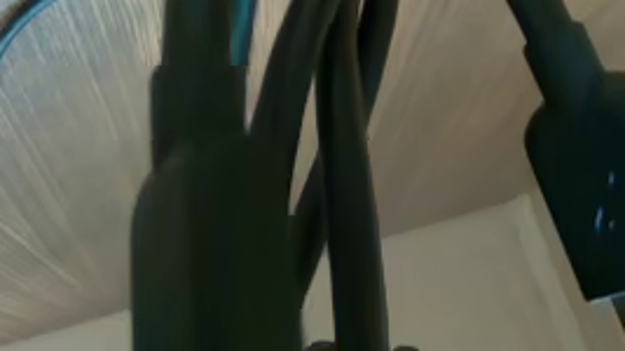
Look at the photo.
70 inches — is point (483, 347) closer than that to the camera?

Yes

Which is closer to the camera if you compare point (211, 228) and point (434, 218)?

Point (211, 228) is in front.

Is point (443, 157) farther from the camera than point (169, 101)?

Yes

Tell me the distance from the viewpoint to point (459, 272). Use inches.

Approximately 35.3 inches.

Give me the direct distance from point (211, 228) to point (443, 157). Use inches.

I'd say 24.1 inches.

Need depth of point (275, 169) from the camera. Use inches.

2.9 inches or so.

